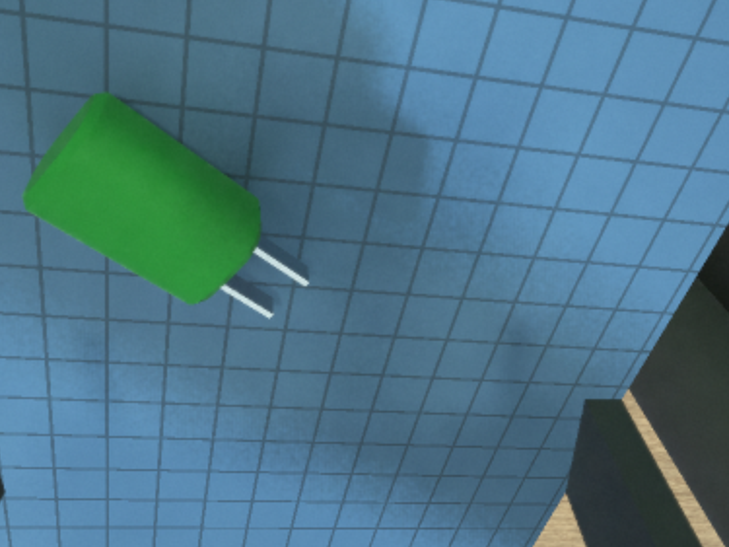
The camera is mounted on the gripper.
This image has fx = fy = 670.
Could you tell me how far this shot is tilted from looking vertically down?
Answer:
40 deg
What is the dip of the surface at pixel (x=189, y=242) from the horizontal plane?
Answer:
3 deg
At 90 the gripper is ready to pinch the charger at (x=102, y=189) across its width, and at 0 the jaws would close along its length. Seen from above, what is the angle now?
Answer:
44 deg
